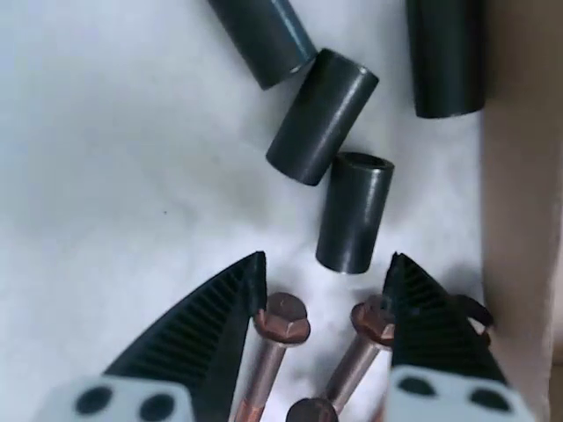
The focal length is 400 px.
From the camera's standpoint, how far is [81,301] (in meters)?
0.14

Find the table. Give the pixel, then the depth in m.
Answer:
(106, 176), 0.126 m

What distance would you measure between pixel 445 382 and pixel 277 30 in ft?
0.29

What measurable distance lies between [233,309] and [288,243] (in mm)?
39

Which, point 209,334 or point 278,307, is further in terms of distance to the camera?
point 278,307

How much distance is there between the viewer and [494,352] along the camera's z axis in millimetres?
140

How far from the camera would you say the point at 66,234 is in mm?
133

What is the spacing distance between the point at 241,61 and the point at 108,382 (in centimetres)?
8.8

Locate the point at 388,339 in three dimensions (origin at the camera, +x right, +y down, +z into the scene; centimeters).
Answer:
(3.2, 4.2, 13.0)

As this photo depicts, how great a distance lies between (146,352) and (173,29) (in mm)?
85

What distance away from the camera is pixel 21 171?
125 millimetres

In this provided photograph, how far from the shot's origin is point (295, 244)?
0.448 ft

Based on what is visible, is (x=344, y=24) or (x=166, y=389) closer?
(x=166, y=389)

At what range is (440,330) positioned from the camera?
0.09 metres

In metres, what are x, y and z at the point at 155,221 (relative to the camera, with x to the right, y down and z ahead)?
(-0.045, 0.003, 0.132)

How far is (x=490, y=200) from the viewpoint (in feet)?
0.40

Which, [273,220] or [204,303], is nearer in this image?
[204,303]

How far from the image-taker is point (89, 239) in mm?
134
